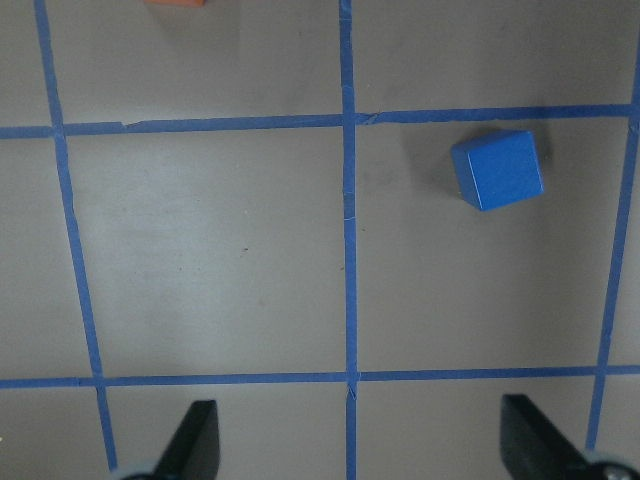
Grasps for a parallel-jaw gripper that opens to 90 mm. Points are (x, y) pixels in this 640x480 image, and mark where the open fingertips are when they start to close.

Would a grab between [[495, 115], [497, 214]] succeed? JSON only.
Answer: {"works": true}

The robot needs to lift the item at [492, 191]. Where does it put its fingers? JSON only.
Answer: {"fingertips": [[486, 119], [499, 214]]}

